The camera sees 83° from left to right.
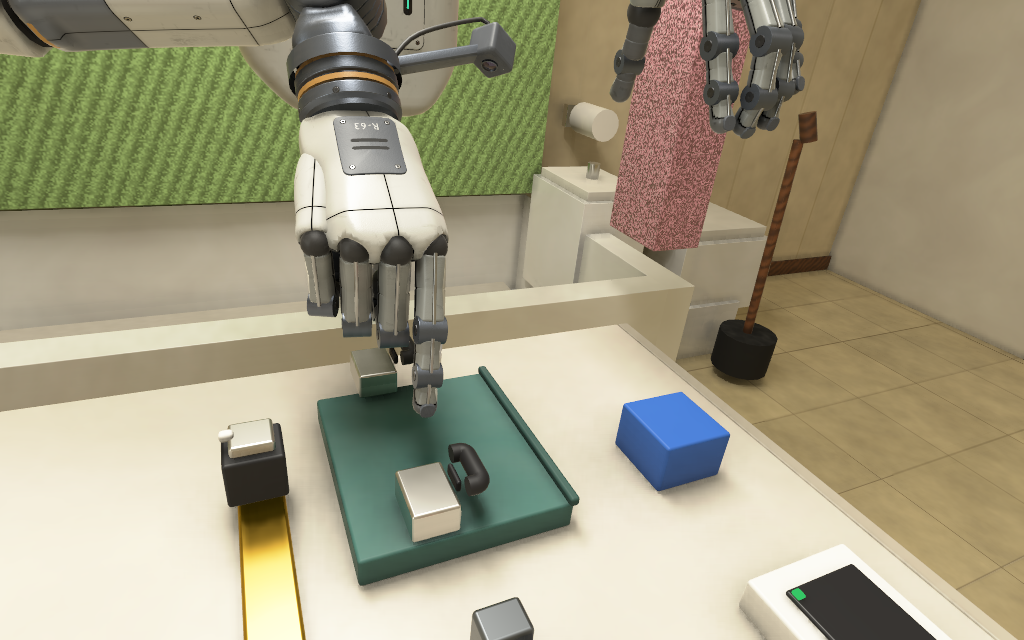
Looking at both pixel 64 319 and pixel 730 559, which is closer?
pixel 730 559

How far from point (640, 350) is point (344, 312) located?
297 mm

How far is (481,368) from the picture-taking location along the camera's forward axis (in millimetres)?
433

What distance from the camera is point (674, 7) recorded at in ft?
3.534

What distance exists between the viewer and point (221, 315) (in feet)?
5.980

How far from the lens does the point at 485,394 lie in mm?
412

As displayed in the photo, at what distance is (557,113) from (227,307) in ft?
4.506

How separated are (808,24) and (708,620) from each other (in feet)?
9.486

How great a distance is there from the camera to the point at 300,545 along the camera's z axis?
306 millimetres

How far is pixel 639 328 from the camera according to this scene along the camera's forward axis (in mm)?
1532

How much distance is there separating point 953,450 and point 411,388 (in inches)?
83.76

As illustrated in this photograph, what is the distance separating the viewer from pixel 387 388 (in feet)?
1.307

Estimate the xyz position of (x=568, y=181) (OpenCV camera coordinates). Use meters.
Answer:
(0.184, -0.451, 1.900)

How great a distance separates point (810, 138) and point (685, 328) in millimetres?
757

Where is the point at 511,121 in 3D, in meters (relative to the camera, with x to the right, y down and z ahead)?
(-0.002, -0.664, 1.951)

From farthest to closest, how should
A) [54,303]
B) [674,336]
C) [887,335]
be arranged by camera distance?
[887,335]
[54,303]
[674,336]

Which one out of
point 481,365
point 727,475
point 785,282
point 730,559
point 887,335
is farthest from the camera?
point 785,282

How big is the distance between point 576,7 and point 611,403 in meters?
2.005

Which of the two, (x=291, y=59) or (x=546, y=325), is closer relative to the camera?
(x=291, y=59)

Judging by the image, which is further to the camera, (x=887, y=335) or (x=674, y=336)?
(x=887, y=335)

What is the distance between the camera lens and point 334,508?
13.02 inches

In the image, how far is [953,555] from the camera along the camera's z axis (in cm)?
147.9

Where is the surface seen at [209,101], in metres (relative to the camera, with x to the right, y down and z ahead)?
(-0.816, -0.590, 1.575)
